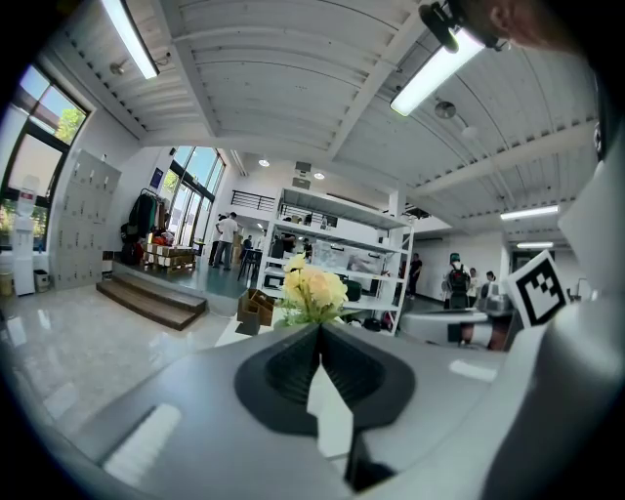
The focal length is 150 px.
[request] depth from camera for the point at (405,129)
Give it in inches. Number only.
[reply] 52.7
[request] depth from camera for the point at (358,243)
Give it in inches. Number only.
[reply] 72.4
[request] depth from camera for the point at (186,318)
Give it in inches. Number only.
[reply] 51.4
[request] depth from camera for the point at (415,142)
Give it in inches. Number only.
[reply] 57.9
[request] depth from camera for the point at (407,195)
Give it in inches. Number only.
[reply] 98.1
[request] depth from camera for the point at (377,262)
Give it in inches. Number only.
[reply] 71.4
